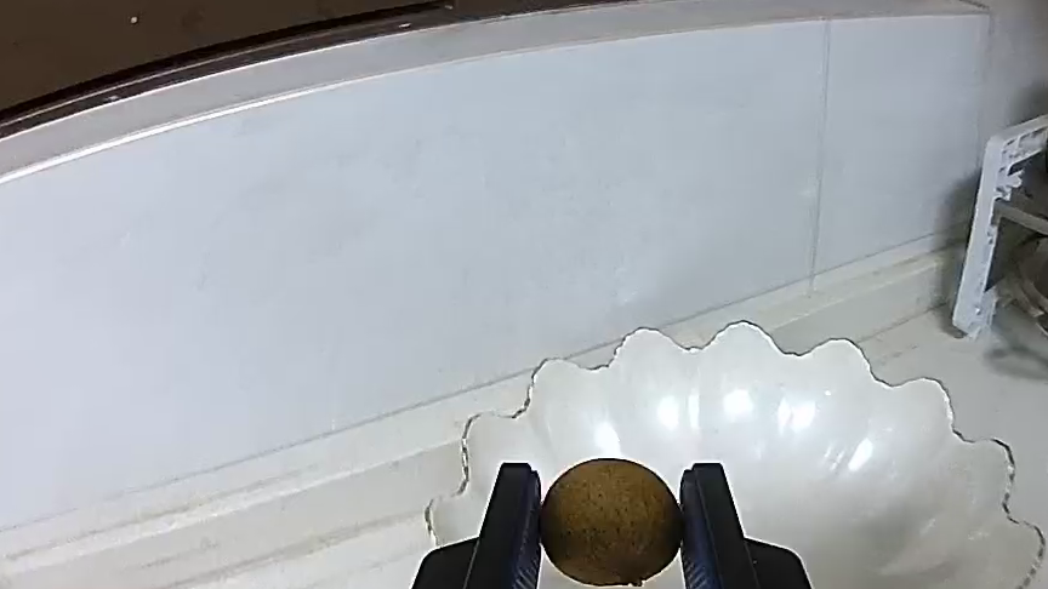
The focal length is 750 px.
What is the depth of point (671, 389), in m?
0.440
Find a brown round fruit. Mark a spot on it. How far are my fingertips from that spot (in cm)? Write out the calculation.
Where the fingertips would meet: at (608, 488), depth ≈ 13.1 cm
Brown round fruit: at (607, 524), depth ≈ 11.2 cm
Forward = object depth − fingertip depth = 11.2 − 13.1 = -1.9 cm
Right of the fingertips ≈ 0.0 cm
Down from the fingertips ≈ 0.1 cm
Straight-line distance = √(forward² + right² + down²) = √((-1.9)² + 0.0² + 0.1²) = 1.9 cm
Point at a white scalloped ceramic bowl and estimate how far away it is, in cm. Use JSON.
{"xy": [849, 469], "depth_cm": 40.4}
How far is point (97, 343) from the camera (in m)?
0.301
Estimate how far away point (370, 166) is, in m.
0.338
